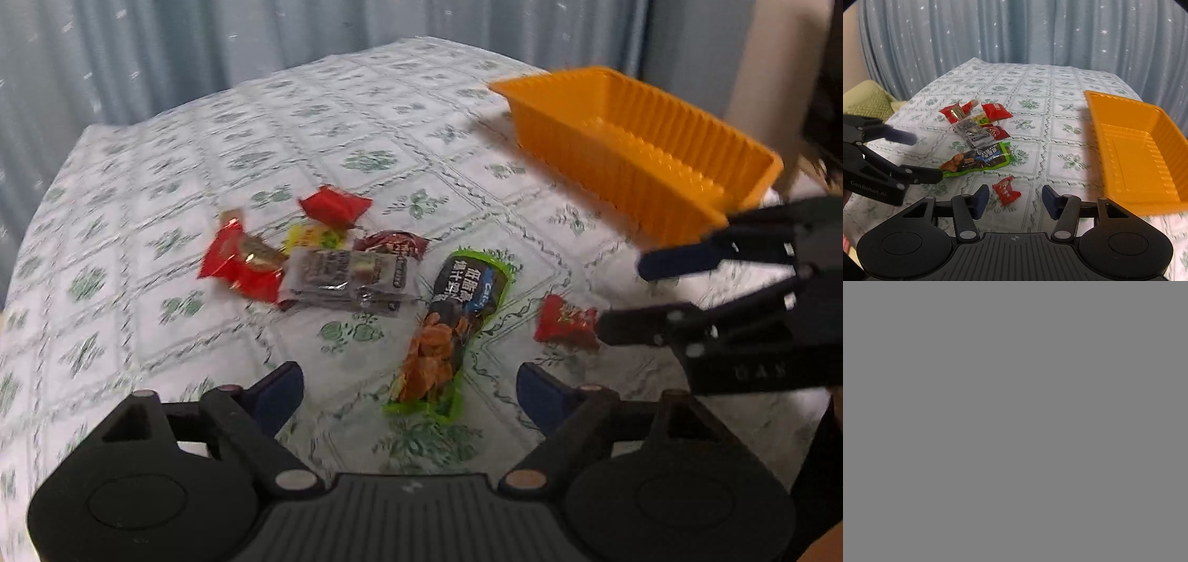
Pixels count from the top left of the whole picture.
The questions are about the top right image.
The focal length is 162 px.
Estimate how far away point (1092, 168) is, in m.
0.233
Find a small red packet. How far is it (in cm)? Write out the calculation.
Pixel: (1005, 192)
Opposite edges: (1000, 179), (1013, 201)
Span in the image = √((1013 − 1000)² + (201 − 179)²) = 26 px
Physical span ≈ 3.5 cm
Distance from the camera = focal length × physical span / span in the image = 162 × 3.5 / 26 = 21.8 cm
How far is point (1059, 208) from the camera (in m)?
0.097
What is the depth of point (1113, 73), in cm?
65.5
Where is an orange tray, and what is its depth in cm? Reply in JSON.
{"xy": [1145, 150], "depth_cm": 25.2}
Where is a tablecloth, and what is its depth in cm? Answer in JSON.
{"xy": [1037, 86], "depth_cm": 47.6}
